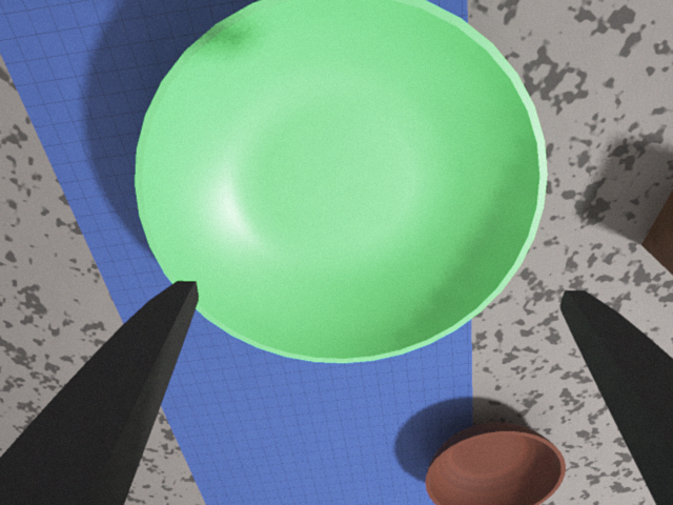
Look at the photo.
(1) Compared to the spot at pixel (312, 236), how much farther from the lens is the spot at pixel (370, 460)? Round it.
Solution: 4 inches.
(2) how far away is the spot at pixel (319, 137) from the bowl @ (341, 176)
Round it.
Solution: 1 inch.
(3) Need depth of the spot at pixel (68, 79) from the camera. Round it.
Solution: 9 inches.
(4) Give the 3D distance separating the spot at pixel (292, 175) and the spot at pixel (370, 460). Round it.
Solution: 9 inches.
